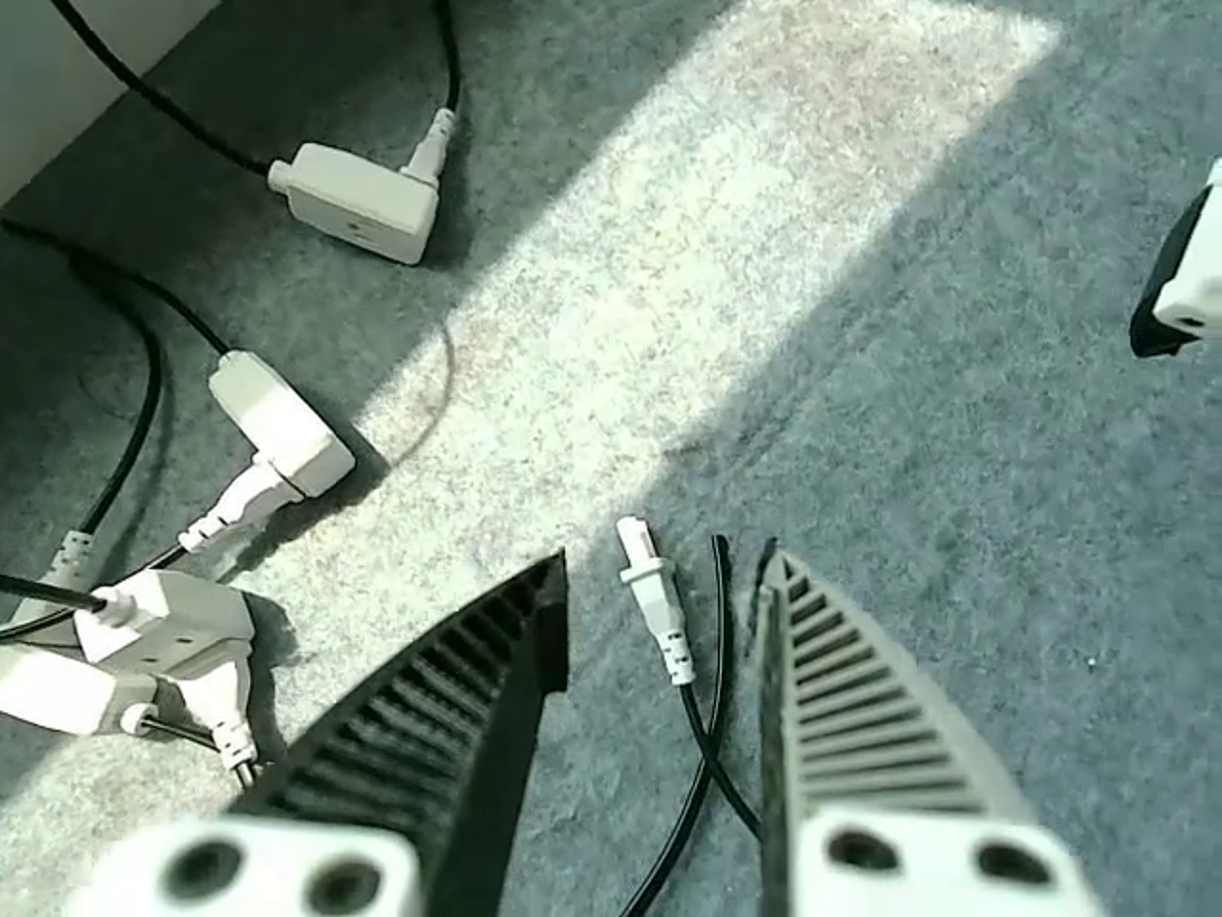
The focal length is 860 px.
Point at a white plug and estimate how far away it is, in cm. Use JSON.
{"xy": [367, 205], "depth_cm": 29.6}
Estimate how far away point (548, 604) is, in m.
0.120
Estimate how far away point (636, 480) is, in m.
0.290
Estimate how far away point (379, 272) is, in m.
0.325
